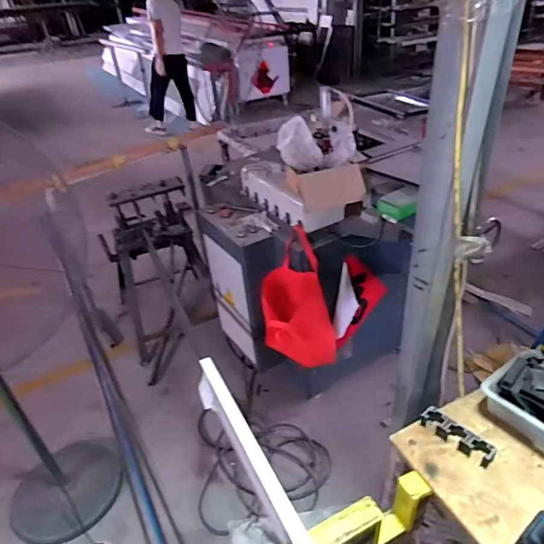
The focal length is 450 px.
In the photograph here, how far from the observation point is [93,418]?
2.100 meters

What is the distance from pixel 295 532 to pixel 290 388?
1.397 metres

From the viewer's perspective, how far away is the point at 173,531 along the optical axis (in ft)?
5.500

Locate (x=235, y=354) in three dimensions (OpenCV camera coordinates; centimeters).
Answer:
(-17.6, 41.4, 223.6)

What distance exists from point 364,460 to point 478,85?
1476mm

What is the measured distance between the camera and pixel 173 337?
2.356 metres

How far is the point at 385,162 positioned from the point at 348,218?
0.837 ft

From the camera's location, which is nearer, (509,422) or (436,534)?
(509,422)

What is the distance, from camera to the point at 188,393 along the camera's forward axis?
2.106 meters

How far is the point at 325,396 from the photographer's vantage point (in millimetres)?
1957

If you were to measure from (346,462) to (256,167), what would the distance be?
1.205m

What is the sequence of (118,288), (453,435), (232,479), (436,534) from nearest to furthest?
(453,435) < (436,534) < (232,479) < (118,288)

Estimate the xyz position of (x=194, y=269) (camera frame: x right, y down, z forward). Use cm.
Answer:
(-46.3, -0.7, 279.1)

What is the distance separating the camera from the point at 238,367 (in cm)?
220.6

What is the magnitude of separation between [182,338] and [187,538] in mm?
957

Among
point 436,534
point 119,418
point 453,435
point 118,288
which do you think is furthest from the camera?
point 118,288

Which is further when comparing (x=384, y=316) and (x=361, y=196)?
(x=384, y=316)

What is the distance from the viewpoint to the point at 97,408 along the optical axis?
2.171 meters

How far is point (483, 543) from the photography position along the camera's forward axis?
647 mm

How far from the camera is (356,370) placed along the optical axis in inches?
73.86

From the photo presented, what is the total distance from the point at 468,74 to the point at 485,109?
0.056 meters

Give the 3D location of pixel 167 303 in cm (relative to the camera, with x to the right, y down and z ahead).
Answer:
(-53.6, 16.9, 237.6)
